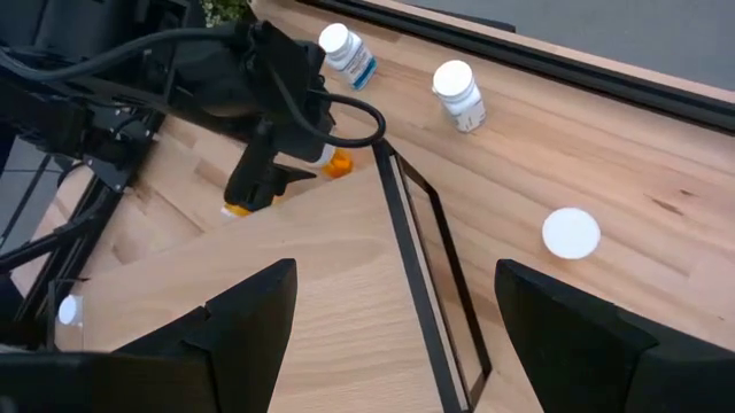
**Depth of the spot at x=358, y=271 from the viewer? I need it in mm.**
304 millimeters

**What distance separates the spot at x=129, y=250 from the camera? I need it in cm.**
63.3 centimeters

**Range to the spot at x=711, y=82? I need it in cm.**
106.9 centimeters

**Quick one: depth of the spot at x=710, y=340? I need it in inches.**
12.6 inches

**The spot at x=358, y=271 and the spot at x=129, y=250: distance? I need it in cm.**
51.7 centimeters

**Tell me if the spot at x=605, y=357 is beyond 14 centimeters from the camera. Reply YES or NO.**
NO

